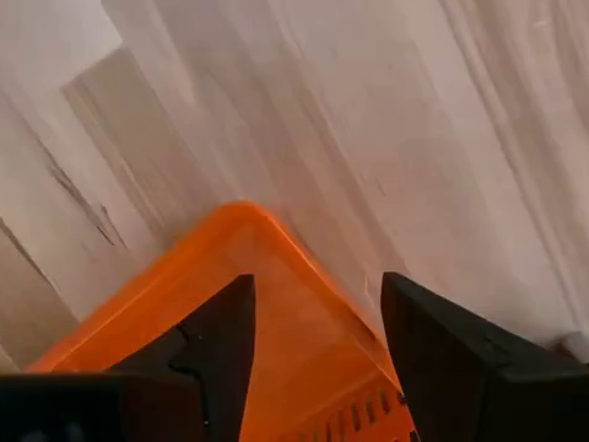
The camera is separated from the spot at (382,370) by 17 cm.
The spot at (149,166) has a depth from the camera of 16 cm.
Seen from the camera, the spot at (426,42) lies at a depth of 14 cm.
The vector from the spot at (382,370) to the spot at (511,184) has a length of 9 cm.
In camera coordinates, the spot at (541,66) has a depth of 13 cm.
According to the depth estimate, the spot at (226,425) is 7 cm from the camera.
